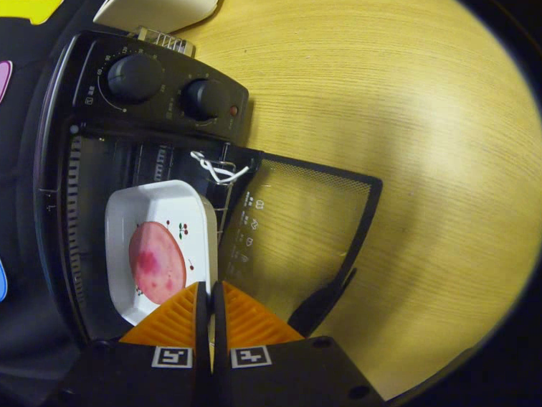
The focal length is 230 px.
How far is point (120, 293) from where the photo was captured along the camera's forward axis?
0.199 m

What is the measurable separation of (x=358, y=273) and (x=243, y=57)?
0.949ft

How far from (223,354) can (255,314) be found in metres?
0.038

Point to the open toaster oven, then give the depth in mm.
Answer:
(121,138), 129 mm

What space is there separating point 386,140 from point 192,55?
28.4 cm

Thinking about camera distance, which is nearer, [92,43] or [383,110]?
[92,43]

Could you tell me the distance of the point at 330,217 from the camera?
0.212 meters

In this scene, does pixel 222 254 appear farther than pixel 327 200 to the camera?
Yes

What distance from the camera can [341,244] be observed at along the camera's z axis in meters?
0.208

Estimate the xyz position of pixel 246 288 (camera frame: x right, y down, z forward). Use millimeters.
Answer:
(-25, 116, 264)

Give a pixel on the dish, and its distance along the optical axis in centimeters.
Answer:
(160, 246), 18.4 centimeters

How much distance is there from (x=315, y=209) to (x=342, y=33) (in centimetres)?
20.5

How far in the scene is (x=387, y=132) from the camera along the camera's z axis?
0.175m

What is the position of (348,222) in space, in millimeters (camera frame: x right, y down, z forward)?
(70, 20, 204)

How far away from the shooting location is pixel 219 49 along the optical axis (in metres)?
0.236

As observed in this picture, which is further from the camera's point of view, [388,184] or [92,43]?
[388,184]

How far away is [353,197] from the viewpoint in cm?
19.8

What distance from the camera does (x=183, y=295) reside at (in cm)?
12.1

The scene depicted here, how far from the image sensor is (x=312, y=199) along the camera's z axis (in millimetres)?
218
